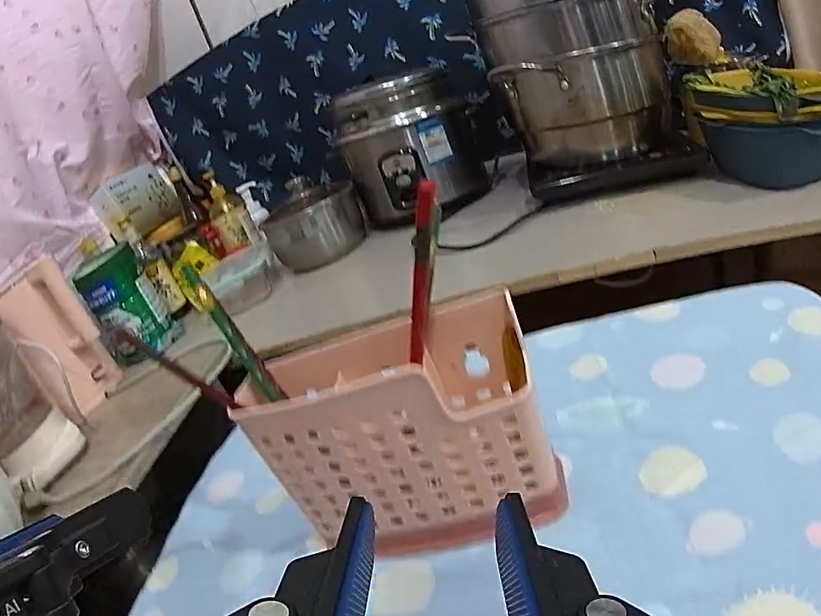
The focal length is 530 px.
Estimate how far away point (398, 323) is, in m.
0.338
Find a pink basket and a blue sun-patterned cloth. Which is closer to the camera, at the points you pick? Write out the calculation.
Pink basket: at (437, 440), depth: about 30.7 cm
Blue sun-patterned cloth: at (244, 114), depth: about 106.6 cm
Depths: 30.7 < 106.6
Closer to the camera: pink basket
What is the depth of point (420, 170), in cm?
82.0
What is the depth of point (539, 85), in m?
0.643
